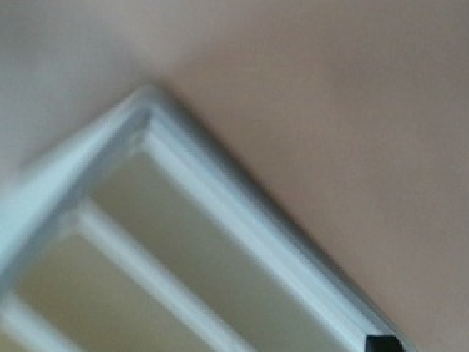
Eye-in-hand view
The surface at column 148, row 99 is 18mm above the floor.
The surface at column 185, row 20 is 0mm above the floor.
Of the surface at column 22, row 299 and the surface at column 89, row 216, the surface at column 89, row 216 is lower.
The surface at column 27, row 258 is 137mm above the floor.
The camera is 216mm above the floor.
